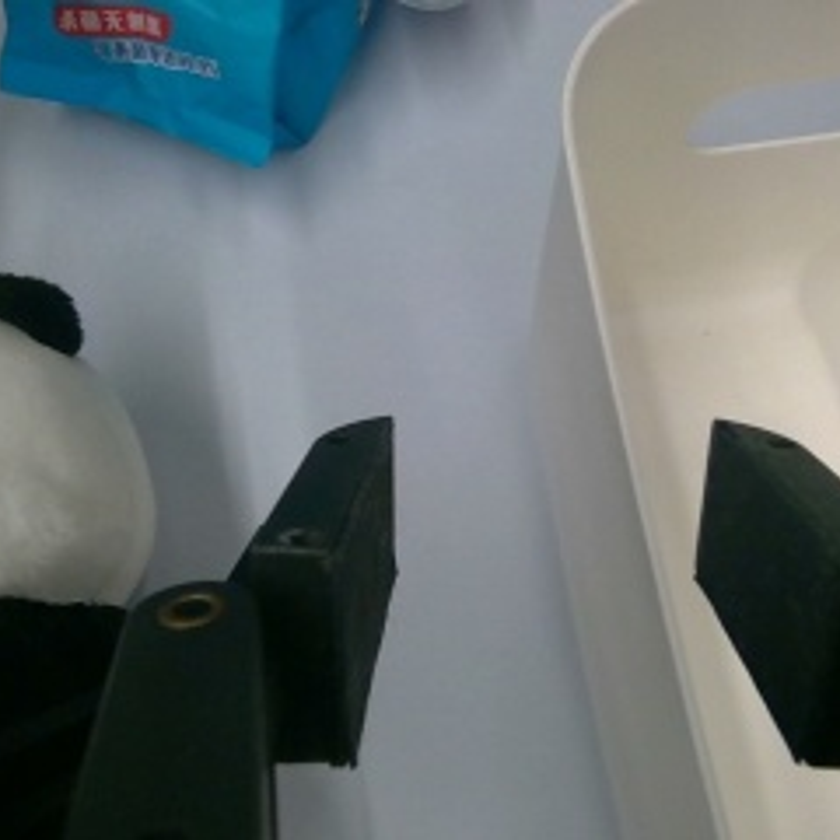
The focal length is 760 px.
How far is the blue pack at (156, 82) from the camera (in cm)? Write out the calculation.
Actual span: about 12.4 cm
Edge pixels: (1, 82), (337, 82)
Span in the image = 337 - 1 = 336 px
Depth = focal length * actual span / span in the image = 760 * 12.4 / 336 = 28.0 cm
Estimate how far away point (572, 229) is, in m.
0.147
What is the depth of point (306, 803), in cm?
24.7
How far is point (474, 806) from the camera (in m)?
0.248
